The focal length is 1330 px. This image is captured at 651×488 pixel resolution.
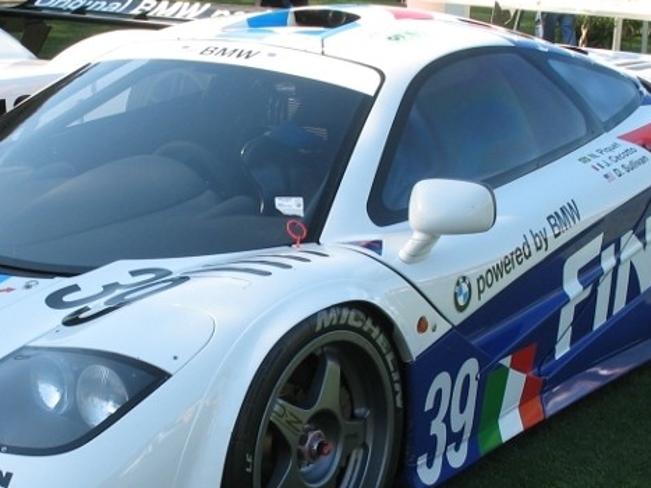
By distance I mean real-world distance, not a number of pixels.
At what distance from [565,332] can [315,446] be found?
1199 millimetres

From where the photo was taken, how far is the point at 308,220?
3.51 metres

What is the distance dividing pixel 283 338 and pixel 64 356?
19.8 inches

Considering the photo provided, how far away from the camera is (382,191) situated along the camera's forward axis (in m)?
3.66

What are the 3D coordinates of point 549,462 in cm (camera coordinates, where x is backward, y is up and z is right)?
(-408, -66, 68)

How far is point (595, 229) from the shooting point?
423 cm

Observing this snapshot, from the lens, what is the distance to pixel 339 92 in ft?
12.6

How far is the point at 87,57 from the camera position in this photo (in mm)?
5549

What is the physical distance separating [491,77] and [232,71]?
86cm

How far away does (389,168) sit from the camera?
12.2 feet

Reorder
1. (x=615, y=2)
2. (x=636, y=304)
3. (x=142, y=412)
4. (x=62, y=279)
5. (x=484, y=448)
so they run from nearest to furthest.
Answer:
1. (x=142, y=412)
2. (x=62, y=279)
3. (x=484, y=448)
4. (x=636, y=304)
5. (x=615, y=2)

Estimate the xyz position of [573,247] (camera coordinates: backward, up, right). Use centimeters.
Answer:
(-413, -1, 75)

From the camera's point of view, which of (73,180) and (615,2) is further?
(615,2)

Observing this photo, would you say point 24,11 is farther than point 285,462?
Yes

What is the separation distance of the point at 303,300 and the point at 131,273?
0.43 metres

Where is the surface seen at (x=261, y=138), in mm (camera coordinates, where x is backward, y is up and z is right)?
(-3716, 291, -179)

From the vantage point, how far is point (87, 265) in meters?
3.31

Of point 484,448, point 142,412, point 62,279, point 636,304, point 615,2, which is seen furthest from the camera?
point 615,2

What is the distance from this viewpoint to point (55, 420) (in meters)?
2.70

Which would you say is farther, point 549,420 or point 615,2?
point 615,2

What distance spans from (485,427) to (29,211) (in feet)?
4.67

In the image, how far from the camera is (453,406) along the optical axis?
3659 millimetres

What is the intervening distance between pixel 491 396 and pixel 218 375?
3.98ft
